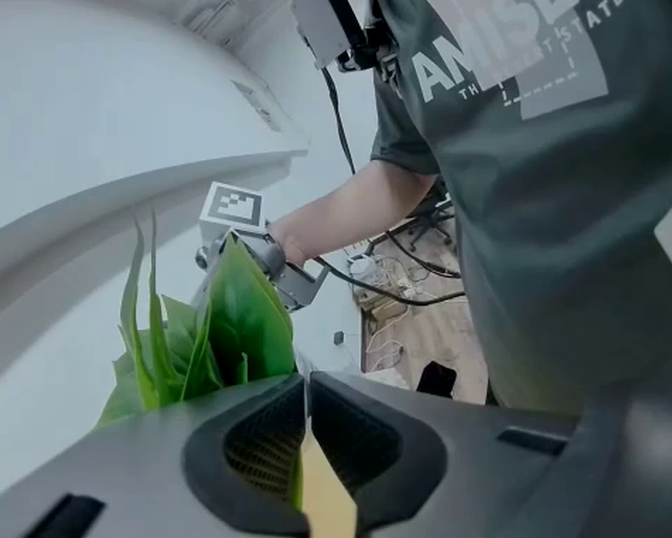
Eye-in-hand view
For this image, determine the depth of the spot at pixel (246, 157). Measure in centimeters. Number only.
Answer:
94.8
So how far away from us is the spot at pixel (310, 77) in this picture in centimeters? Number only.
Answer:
184.2
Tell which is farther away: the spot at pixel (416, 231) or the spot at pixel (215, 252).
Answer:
spot at pixel (416, 231)
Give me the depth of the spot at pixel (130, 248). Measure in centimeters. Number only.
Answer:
41.9
